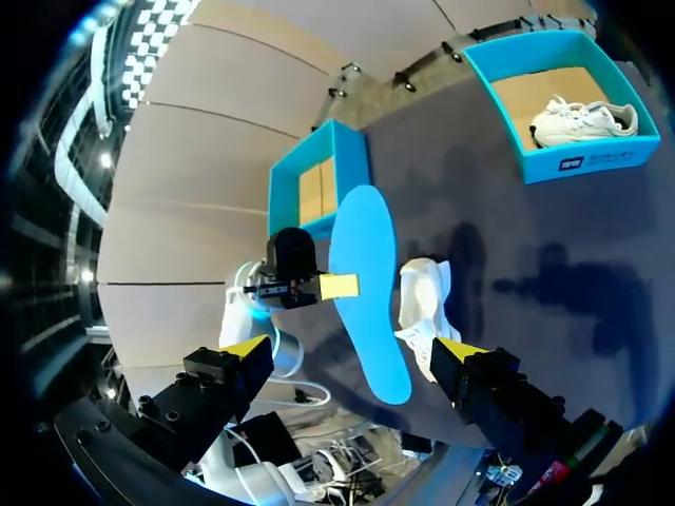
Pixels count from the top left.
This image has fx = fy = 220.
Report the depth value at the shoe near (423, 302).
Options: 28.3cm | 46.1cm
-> 46.1cm
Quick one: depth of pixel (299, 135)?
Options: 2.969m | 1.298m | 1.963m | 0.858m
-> 1.963m
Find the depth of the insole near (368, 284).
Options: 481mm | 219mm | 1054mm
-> 219mm
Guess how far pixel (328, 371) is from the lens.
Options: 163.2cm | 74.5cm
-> 74.5cm
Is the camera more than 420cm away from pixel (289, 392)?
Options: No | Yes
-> No
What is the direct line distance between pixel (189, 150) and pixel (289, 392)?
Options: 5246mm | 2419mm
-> 2419mm
